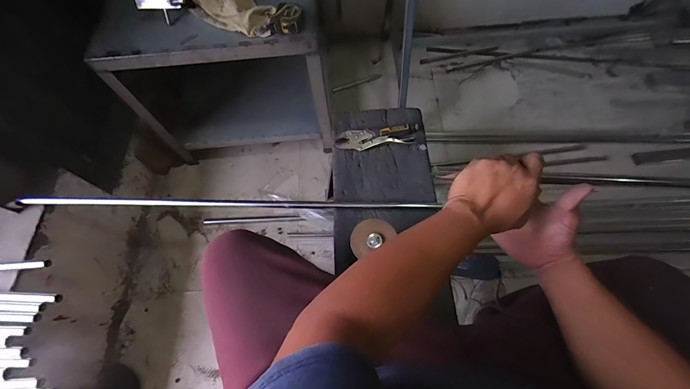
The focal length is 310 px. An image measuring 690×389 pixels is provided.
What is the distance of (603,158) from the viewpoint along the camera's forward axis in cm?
114.0

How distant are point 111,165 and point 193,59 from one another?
0.586 m

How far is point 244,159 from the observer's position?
126.8 centimetres

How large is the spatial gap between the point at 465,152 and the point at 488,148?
87 millimetres

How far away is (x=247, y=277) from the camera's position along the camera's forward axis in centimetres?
53.3

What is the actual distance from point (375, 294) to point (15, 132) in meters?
1.026

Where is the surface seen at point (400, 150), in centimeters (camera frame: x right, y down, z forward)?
(14.5, -11.5, 80.2)

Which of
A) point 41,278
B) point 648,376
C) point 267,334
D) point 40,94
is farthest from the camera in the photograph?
point 40,94

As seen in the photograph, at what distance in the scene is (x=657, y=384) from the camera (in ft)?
1.129

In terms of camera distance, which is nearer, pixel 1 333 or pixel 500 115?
pixel 1 333

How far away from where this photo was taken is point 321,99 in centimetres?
96.8

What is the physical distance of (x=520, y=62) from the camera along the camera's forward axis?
1.323m

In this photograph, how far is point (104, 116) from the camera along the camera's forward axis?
107.3cm

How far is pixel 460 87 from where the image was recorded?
1.390m

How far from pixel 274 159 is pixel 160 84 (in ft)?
1.741

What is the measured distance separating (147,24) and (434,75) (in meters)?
1.099

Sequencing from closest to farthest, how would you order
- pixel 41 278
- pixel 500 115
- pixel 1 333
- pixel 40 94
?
pixel 1 333, pixel 41 278, pixel 40 94, pixel 500 115

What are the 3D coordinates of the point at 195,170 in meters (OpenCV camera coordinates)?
(-0.620, -0.098, 1.283)

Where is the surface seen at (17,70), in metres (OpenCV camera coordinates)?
(-0.950, -0.360, 0.897)

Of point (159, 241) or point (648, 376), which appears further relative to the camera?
point (159, 241)

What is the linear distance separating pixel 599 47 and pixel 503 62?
37.1cm

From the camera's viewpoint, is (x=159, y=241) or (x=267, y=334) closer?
(x=267, y=334)

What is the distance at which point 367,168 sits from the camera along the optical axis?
792mm
